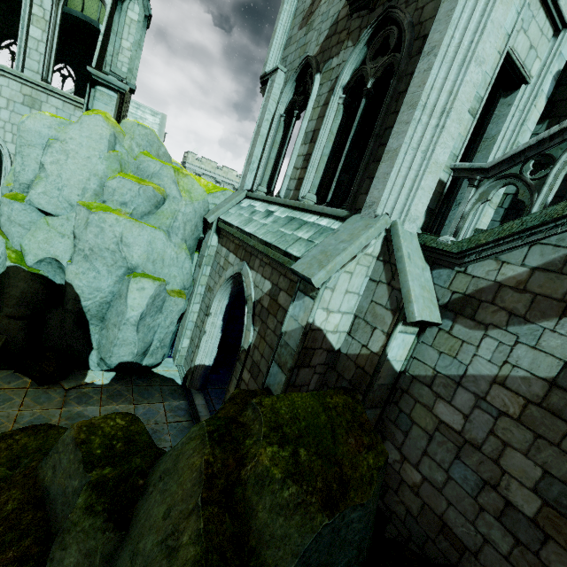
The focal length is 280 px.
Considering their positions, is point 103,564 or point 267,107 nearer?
point 103,564

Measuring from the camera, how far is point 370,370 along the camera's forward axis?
16.4ft

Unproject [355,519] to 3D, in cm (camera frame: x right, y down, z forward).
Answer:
(86, 281, 337)

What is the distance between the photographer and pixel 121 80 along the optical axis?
9664mm

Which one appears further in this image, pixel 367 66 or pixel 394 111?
pixel 367 66

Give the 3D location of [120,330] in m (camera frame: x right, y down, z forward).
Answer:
(-5.04, 1.44, 8.79)

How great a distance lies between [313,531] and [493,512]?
2.71 metres

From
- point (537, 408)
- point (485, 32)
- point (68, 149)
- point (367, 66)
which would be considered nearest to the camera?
point (537, 408)

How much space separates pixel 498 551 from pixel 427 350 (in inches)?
105

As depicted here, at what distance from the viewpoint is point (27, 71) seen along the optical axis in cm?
1184

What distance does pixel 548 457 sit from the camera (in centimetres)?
350

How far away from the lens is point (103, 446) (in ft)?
13.3

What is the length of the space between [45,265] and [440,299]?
37.5 ft

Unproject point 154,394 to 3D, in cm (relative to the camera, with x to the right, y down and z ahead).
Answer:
(-447, 385, 982)

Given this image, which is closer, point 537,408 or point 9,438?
point 537,408

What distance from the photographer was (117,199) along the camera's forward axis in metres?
9.04

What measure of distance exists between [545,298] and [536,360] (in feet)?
2.73

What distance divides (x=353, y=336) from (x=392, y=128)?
414cm

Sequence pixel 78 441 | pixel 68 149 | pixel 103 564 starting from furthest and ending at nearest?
pixel 68 149
pixel 78 441
pixel 103 564

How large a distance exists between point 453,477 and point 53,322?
11712mm

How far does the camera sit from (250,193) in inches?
404

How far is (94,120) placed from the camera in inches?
357

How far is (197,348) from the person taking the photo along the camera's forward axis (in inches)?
410
